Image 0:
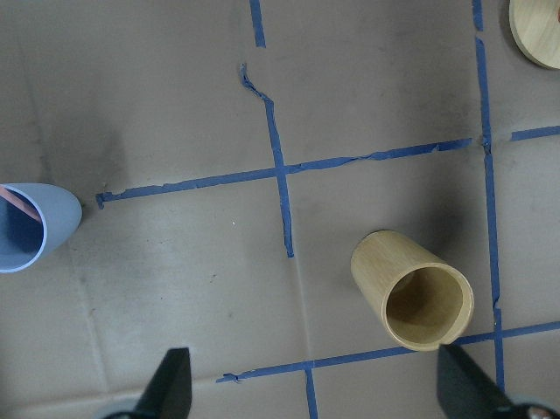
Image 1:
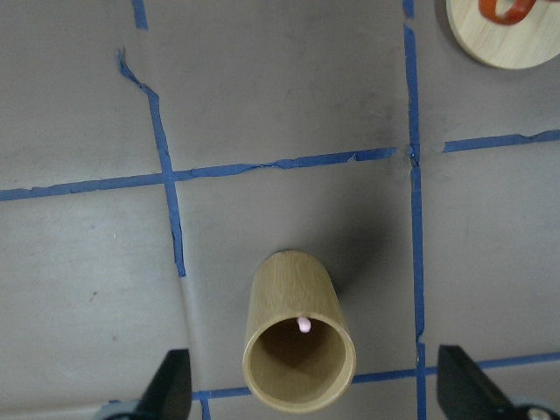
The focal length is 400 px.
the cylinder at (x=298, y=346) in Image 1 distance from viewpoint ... 15 inches
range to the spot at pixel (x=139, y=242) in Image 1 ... 16 inches
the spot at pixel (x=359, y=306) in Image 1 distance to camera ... 17 inches
